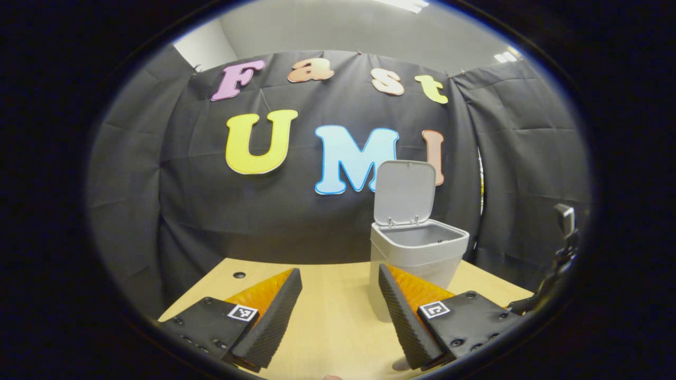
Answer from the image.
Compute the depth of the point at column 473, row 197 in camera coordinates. That's 827 mm.
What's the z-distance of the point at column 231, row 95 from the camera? The point at column 231, row 95 sits about 648 mm away.
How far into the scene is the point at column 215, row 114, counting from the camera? Looks like 641 mm.
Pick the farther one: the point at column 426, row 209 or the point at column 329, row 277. The point at column 329, row 277 is the farther one.
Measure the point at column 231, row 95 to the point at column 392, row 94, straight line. Estimated: 900 mm.
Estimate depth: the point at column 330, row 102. It's about 707 mm away.
